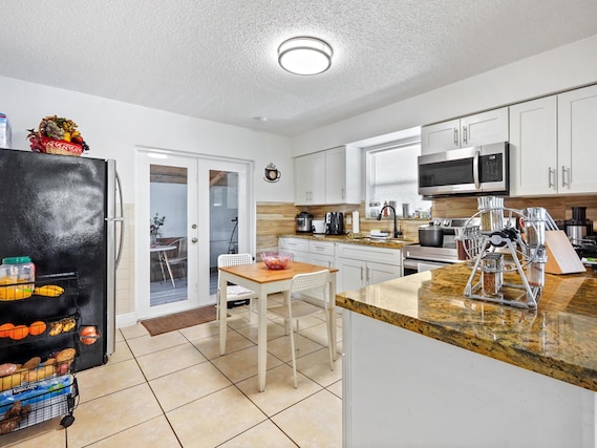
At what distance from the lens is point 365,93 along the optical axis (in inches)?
123

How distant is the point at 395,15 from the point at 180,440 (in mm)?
2741

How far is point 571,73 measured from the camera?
2246 millimetres

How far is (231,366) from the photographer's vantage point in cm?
242

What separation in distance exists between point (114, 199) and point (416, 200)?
10.3ft

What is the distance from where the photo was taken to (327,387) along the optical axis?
2135mm

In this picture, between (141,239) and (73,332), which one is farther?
(141,239)

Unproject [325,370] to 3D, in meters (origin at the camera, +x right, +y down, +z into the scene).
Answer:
(0.21, 1.12, 2.36)

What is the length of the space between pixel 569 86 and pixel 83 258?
383cm

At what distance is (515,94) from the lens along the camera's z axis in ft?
8.25

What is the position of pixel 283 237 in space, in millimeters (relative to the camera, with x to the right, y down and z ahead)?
(-214, 202, 4584)

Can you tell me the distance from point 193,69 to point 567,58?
289cm

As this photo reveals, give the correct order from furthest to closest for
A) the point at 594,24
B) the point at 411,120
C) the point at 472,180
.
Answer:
the point at 411,120, the point at 472,180, the point at 594,24

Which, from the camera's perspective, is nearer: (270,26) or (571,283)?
(571,283)

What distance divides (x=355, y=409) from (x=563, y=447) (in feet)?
1.80

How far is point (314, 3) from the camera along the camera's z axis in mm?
1808

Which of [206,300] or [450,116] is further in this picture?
[206,300]

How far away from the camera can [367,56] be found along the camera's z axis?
2.38 metres

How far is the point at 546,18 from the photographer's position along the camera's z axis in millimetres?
1957

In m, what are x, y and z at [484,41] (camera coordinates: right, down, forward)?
(1.33, -1.30, 2.20)

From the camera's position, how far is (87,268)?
2.37 m

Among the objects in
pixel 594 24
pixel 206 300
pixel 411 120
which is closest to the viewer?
pixel 594 24

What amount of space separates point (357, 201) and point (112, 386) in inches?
127
